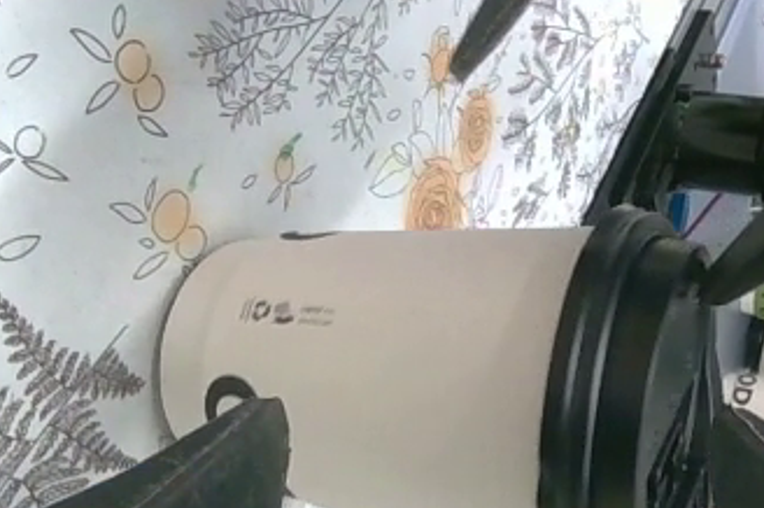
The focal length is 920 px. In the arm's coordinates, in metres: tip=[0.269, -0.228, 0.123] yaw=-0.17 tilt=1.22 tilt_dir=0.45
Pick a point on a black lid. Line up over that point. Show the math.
Black lid: at (630, 387)
Spot straight below the gripper: (47, 336)
Error right in the image ≈ 0.024 m
Error up in the image ≈ 0.000 m
Image right, in the arm's axes = (cos(yaw), sin(yaw)) = (cos(-0.17), sin(-0.17)) = (0.986, -0.169)
Image up, in the arm's axes = (-sin(yaw), cos(yaw)) = (0.169, 0.986)
Move = error right × image right + error up × image up = 0.024 × (0.986, -0.169) + 0.000 × (0.169, 0.986) = (0.024, -0.004) m
New position = tip + move = (0.269, -0.228) + (0.024, -0.004) = (0.293, -0.232) m
Distance to move = √(0.024² + (-0.004)²) = 0.024 m
Lined up before moving (within 0.02 m)? 0.024 ≥ 0.02, so no
